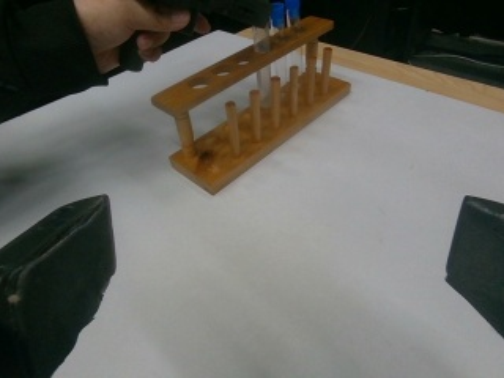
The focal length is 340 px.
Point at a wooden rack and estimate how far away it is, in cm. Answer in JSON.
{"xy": [214, 156], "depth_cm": 34.7}
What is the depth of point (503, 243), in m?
0.07
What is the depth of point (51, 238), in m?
0.07
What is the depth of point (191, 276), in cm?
26.7
